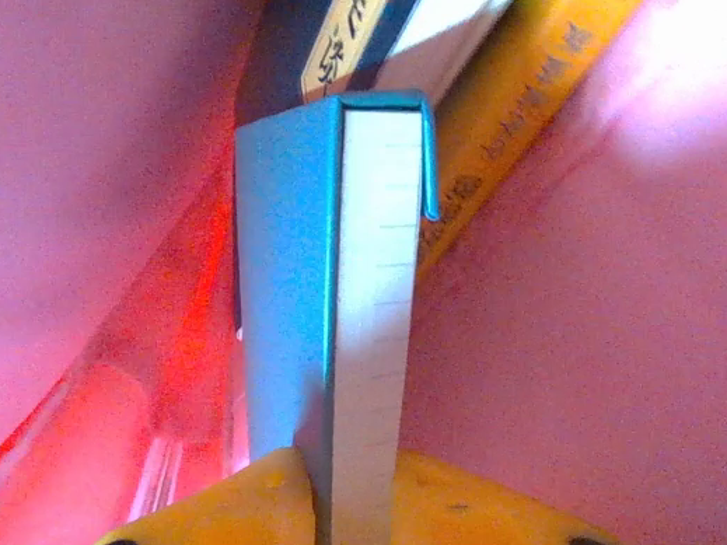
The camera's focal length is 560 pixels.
Which one is closer up, the dark book at (355, 20) or the light blue notebook at (292, 272)?
the light blue notebook
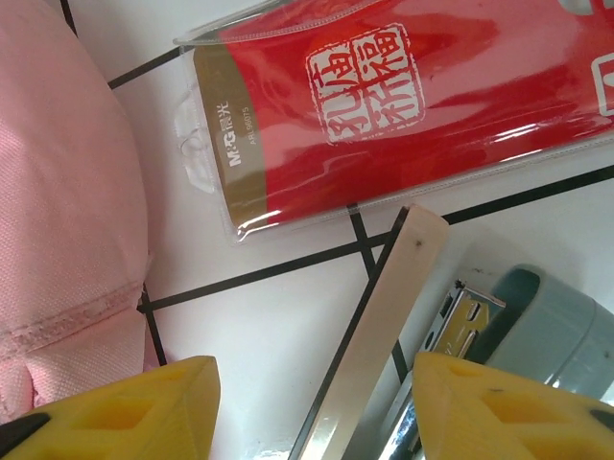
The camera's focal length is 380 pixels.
Which one is closer up, the red packet at (383, 105) or the stapler at (537, 316)?
the stapler
